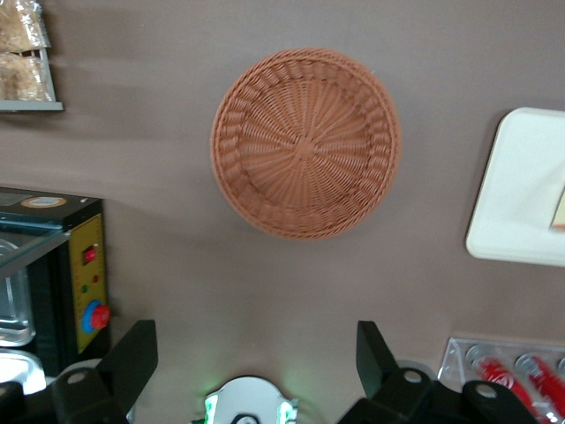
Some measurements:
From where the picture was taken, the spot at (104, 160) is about 59cm away.
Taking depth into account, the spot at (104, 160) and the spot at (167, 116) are 14cm apart.
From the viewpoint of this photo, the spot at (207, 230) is 63cm away.
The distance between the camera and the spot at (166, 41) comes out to 54cm.
